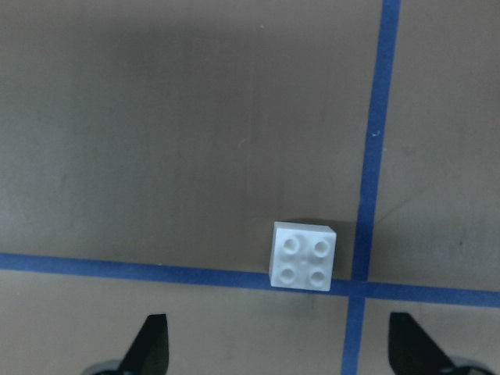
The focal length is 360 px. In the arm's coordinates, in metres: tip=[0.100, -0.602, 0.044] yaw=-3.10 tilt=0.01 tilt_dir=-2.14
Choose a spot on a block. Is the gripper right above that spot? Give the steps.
Block: at (302, 253)
Spot straight below the gripper: (274, 289)
Offset right in the picture ~ 0.015 m
Offset up in the picture ~ 0.020 m
Picture right, in the arm's axes = (cos(yaw), sin(yaw)) = (cos(-3.10), sin(-3.10)) = (-0.999, -0.042)
Picture up, in the arm's axes = (-sin(yaw), cos(yaw)) = (0.042, -0.999)
Move = offset right * picture right + offset up * picture up = 0.015 * (-0.999, -0.042) + 0.020 * (0.042, -0.999) = (-0.014, -0.021) m
Target = tip + move = (0.100, -0.602) + (-0.014, -0.021) = (0.086, -0.623) m
Length of the move = sqrt((-0.014)**2 + (-0.021)**2) = 0.025 m
Lined up (within 0.02 m)? 0.025 >= 0.02, so no
